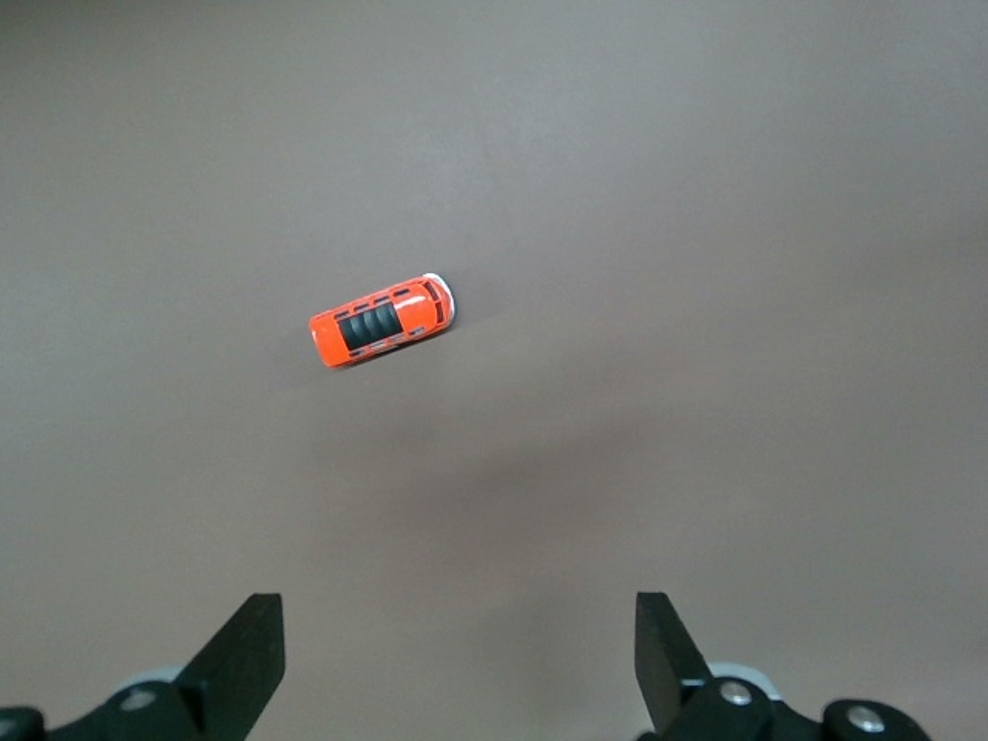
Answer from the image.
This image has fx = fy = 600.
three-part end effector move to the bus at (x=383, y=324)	87 mm to the left, 76 mm up and 348 mm forward
